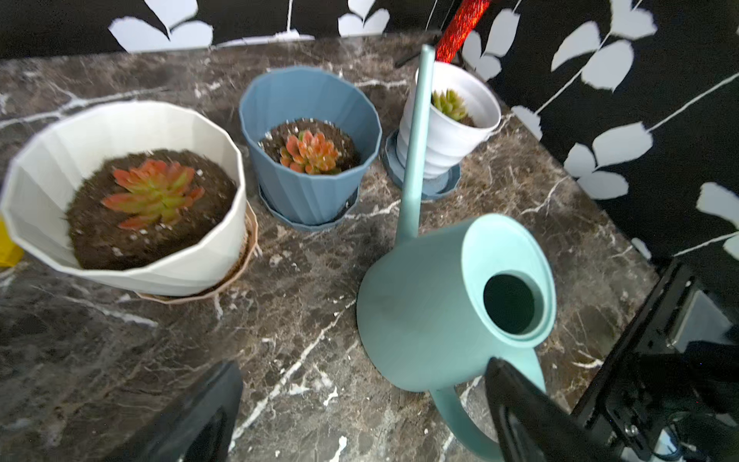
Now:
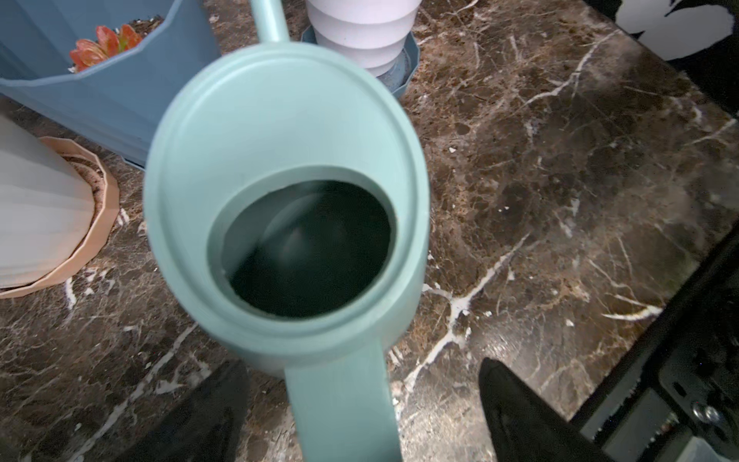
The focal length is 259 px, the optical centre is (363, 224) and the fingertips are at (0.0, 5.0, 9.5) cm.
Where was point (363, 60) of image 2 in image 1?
[431, 170]
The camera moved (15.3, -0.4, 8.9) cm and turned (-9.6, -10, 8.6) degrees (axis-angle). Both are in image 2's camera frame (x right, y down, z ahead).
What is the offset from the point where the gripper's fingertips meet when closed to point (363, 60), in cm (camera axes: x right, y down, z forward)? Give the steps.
In image 1: (431, 170)
Lens distortion: small
Corrected for the turn = (431, 170) rotated by (9.6, 10, -8.6) degrees = (474, 103)
Shift in x = 474 − 363 = 111 px
Pixels from centre = 474 − 363 = 111 px
Depth = (focal length × move right − pixels from centre × move ahead) / shift = (259 × 15.3 − 111 × 8.9) / 111 = (3962.7 − 987.9) / 111 = 2974.8 / 111 = 26.8 cm
Right of the camera ≈ 0.0 cm
Down from the camera ≈ -15.8 cm
Offset = (right, down, depth) − fingertips = (0.0, -15.8, 26.8) − (0.0, 5.0, 9.5) = (0.0, -20.8, 17.3) cm
Would closing now pinch that exact spot? no
